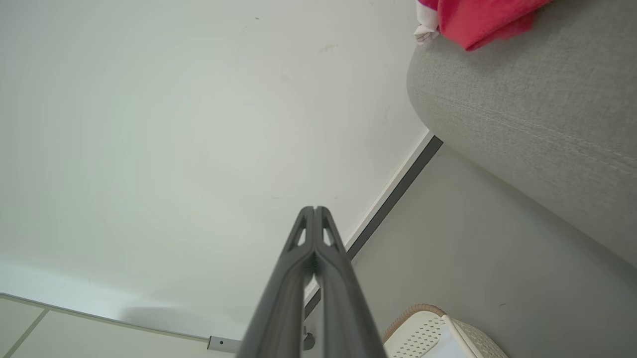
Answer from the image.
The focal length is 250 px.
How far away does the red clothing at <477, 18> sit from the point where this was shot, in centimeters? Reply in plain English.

The distance between the lens and the red clothing at <477, 18> is 18.4 cm.

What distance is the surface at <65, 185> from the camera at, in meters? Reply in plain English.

Relative to the camera, the surface at <65, 185> sits at a depth of 0.662 m.

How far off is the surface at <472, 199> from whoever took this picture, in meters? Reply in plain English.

The estimated depth of the surface at <472, 199> from the camera is 0.571 m.

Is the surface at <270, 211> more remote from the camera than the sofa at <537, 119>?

Yes

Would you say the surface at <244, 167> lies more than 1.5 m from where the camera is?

No

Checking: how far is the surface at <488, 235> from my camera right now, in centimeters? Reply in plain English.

The surface at <488, 235> sits 50.5 cm from the camera.

